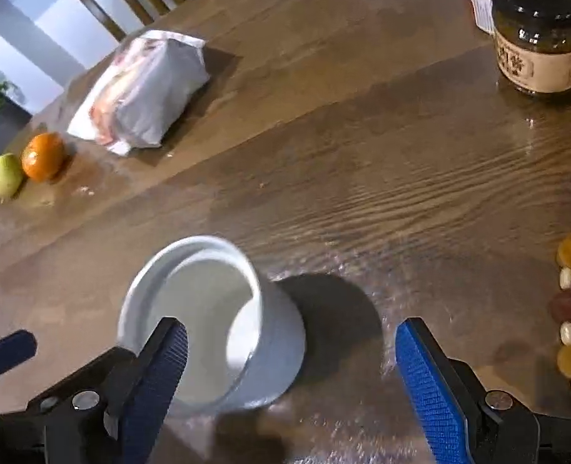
Prompt: Give me the direct distance from the surface at (22, 252) to the surface at (167, 351). Answer in cm. No need to be exact.
Response: 43cm

Prompt: Give me the direct distance from the surface at (508, 313) to the surface at (35, 316). Answer in cm. No need to be exact.
Response: 42cm

Prompt: Give me the direct distance from the surface at (343, 349) to the surface at (30, 324). Answer in cm. No need to be exact.
Response: 34cm

Prompt: Does the surface at (508, 313) lie farther from the camera than the surface at (22, 252)? (yes/no)
Response: No

Prompt: distance from camera to the surface at (30, 324)? Answer in cm. No need to be exact.
Response: 34cm

Prompt: So which is further, the surface at (35, 316) or the surface at (343, 349)?
Response: The surface at (35, 316)

Prompt: Tell me: the surface at (167, 351) or the surface at (101, 30), which is nearer the camera?
Response: The surface at (167, 351)

